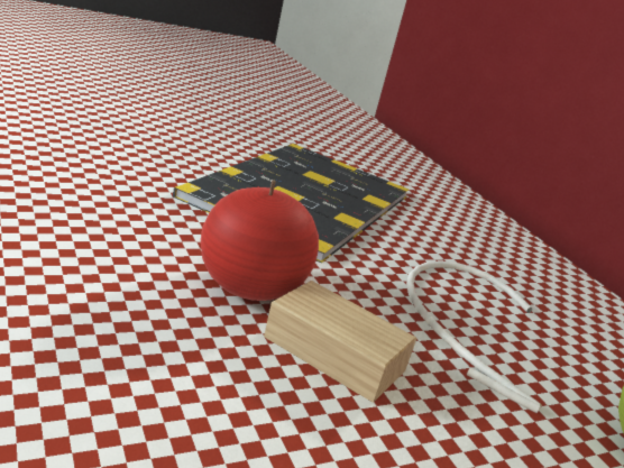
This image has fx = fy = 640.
How far away from the viewer does the block located at [340, 339] sit?
1) 0.654 m 2) 0.375 m
2)
closer one? the book located at [310, 182] / the surface at [342, 331]
1) the book located at [310, 182] 2) the surface at [342, 331]
2)
How far is the surface at [209, 400] from where the picture was taken?
1) 0.566 m 2) 0.347 m
2)
Would you say the surface at [400, 348] sits under 0.17 m away from the camera?
1) Yes 2) No
2)
Judging by depth only, is the surface at [302, 296] nearer to the viewer than the surface at [391, 230]?
1) Yes 2) No
1)
